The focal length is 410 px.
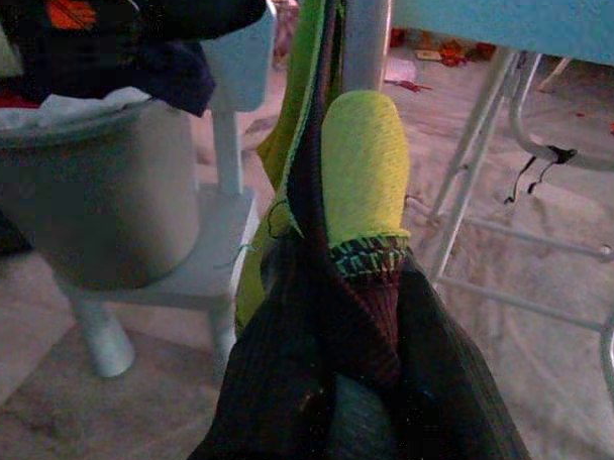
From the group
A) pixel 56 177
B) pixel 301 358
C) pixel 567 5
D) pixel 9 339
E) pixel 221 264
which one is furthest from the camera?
pixel 9 339

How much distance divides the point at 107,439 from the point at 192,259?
1.257ft

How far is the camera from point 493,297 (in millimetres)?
846

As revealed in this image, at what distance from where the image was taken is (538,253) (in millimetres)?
1128

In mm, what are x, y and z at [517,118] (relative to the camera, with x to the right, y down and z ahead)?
(394, -209, 755)

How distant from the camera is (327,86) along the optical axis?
8.9 centimetres

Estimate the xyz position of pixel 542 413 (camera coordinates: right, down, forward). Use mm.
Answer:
(471, 366, 810)

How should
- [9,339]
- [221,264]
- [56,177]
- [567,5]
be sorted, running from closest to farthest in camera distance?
1. [567,5]
2. [56,177]
3. [221,264]
4. [9,339]

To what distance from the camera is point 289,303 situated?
6.3 cm

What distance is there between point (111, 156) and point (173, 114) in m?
0.096

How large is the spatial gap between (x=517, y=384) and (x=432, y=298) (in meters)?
0.947

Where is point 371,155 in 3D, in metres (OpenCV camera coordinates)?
(0.011, -0.013, 0.071)

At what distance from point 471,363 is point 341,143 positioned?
4.2cm

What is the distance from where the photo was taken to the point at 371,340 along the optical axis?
2.40 inches

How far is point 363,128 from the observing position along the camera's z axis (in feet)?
0.244

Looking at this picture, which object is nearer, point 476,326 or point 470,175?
point 470,175

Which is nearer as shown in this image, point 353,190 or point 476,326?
point 353,190

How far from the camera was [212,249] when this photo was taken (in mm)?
738

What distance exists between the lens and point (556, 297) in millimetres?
1019

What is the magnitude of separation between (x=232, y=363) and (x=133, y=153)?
494mm

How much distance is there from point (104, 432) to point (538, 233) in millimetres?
1203

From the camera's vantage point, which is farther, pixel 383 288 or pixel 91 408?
pixel 91 408

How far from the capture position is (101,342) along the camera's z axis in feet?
2.586
